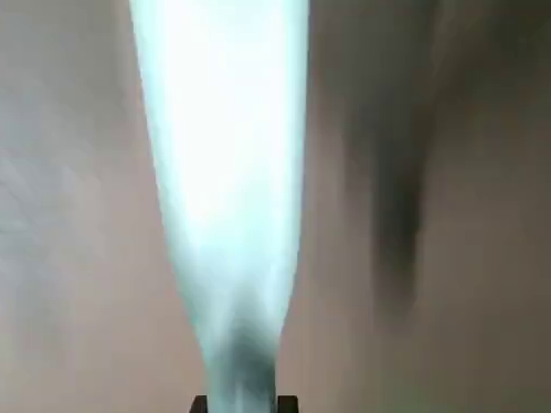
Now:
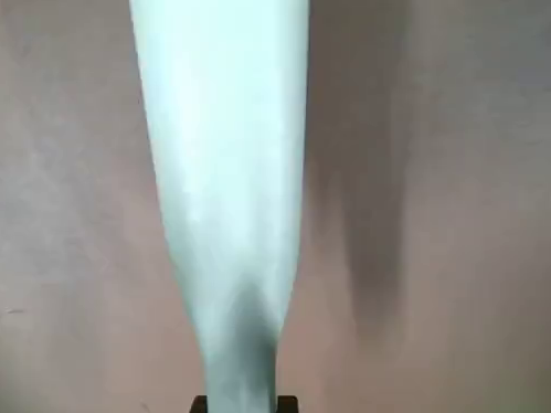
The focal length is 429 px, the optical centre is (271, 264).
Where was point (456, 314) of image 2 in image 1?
hidden
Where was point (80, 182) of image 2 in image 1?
out of view
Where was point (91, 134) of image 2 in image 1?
out of view
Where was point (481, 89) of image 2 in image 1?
hidden
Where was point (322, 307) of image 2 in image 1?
[120, 233]
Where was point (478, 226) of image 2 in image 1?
hidden
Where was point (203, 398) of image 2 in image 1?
on the gripper
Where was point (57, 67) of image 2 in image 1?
out of view
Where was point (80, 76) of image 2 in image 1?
out of view
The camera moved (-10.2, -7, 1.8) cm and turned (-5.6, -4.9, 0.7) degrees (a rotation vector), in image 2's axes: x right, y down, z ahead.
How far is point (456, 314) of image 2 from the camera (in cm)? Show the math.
In image 1: hidden, so can't triangulate
Estimated depth: about 25.9 cm
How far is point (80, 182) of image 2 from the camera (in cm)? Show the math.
In image 1: out of view, so can't triangulate
Estimated depth: about 20.5 cm
